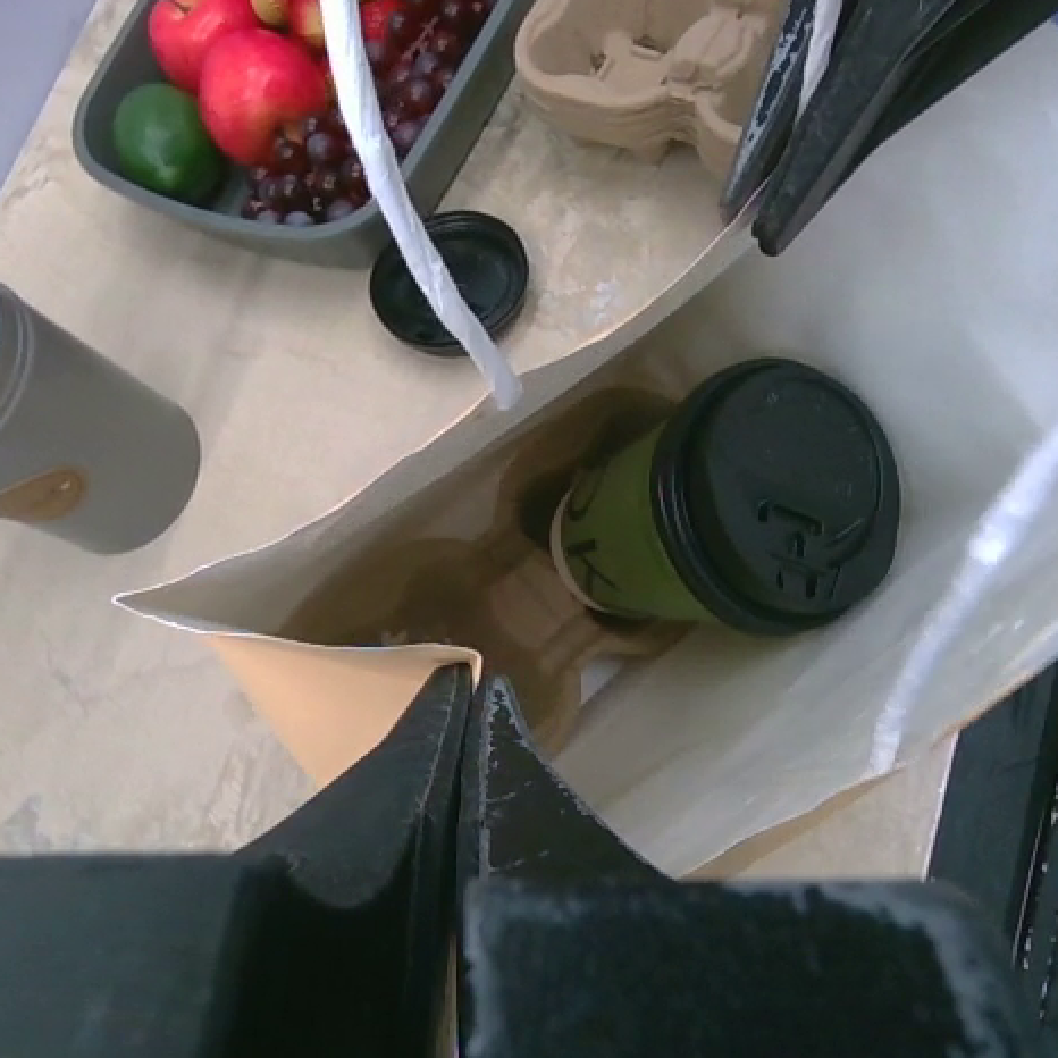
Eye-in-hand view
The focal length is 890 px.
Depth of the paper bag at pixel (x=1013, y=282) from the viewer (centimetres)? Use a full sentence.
Looking through the camera, the paper bag at pixel (x=1013, y=282) is about 22.4 centimetres away.
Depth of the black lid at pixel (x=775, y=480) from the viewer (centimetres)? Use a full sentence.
Looking through the camera, the black lid at pixel (x=775, y=480) is about 26.3 centimetres away.
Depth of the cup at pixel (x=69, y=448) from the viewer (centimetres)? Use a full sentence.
Looking through the camera, the cup at pixel (x=69, y=448) is about 44.3 centimetres away.
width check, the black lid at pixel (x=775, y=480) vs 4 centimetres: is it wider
Yes
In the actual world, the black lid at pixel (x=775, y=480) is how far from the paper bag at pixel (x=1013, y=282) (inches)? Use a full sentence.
The estimated distance from the paper bag at pixel (x=1013, y=282) to the black lid at pixel (x=775, y=480) is 3.1 inches.
